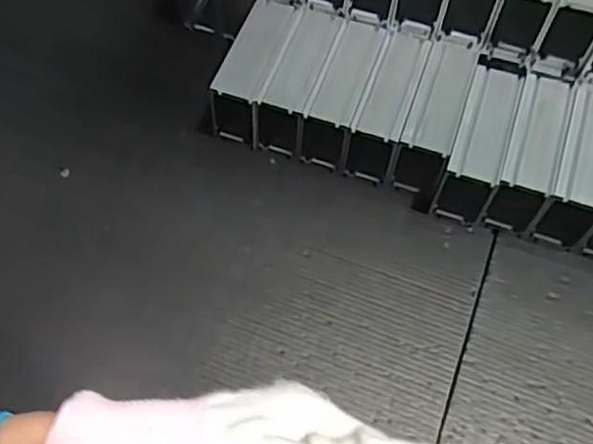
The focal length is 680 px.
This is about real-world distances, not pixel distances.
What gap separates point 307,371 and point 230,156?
0.509 ft

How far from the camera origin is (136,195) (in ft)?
1.44

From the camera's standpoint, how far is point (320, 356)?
1.295 ft

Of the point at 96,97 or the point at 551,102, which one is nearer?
the point at 551,102

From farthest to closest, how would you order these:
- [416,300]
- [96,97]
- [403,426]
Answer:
[96,97], [416,300], [403,426]

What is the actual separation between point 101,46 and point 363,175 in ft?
0.73

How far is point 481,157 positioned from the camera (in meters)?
0.40

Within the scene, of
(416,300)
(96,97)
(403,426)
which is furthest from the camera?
(96,97)

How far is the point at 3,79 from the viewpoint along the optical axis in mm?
482

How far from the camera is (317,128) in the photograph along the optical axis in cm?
42.5

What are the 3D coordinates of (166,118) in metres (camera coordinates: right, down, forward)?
(-0.090, -0.072, 0.468)

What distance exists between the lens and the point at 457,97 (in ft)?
1.40

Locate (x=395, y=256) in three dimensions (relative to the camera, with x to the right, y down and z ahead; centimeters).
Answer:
(6.1, 2.2, 42.9)

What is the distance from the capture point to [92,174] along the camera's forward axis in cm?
44.6

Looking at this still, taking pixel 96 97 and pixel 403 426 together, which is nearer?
pixel 403 426

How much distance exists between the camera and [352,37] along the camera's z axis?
447 mm

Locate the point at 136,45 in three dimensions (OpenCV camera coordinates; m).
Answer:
(-0.118, -0.131, 0.500)

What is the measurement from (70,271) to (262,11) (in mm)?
210

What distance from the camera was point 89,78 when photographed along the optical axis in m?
0.49

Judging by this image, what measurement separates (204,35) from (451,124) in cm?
20.3

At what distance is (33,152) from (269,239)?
0.556ft

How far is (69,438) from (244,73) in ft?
0.92
